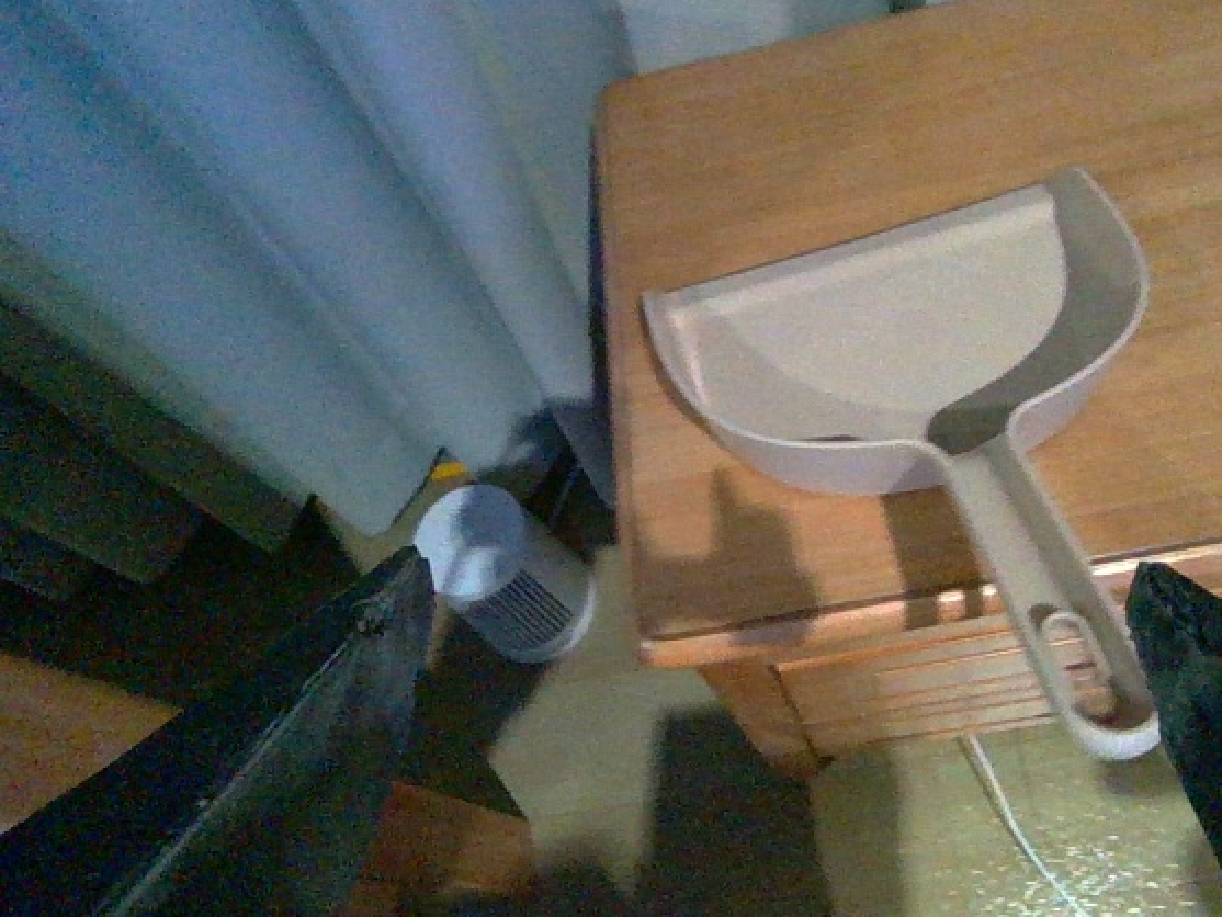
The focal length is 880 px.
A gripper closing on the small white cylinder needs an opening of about 112 millimetres.
